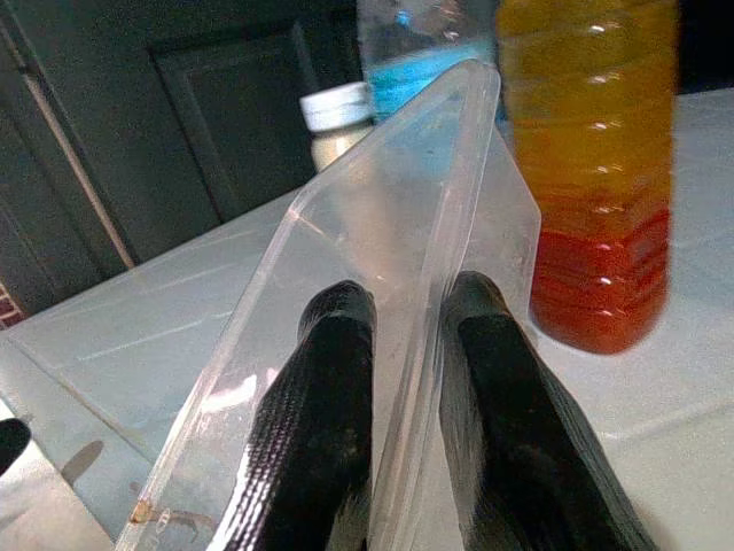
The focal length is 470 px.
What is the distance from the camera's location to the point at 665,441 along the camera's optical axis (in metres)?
0.165

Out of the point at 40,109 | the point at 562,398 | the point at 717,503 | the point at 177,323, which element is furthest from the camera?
the point at 40,109

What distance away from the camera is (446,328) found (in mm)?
84

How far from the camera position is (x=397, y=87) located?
0.212 meters

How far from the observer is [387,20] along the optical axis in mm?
205

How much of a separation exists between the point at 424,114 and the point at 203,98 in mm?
515

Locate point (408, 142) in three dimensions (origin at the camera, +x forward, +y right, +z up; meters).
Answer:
(0.178, 0.016, 0.048)

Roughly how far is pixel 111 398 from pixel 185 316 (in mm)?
102

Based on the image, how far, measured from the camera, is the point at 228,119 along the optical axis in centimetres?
62.6

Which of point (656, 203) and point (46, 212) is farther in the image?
point (46, 212)

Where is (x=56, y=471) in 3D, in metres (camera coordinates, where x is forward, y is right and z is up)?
(0.239, -0.160, -0.105)

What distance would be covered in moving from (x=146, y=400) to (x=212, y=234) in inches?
13.62

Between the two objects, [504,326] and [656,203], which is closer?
[504,326]

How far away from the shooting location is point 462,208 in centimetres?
10.4

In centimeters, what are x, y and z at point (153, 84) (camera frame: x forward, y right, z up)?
(54.9, -25.3, 21.8)

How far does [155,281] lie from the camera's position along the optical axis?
48.2cm

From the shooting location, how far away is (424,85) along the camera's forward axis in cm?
20.5

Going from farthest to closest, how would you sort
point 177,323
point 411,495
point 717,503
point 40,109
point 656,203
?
point 40,109
point 177,323
point 656,203
point 717,503
point 411,495

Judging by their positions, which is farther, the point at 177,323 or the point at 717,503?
the point at 177,323

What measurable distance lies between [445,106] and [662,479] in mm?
143

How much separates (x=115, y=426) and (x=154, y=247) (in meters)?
0.349

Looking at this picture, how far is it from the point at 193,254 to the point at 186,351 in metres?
0.238

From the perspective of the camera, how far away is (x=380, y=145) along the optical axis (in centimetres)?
18.9
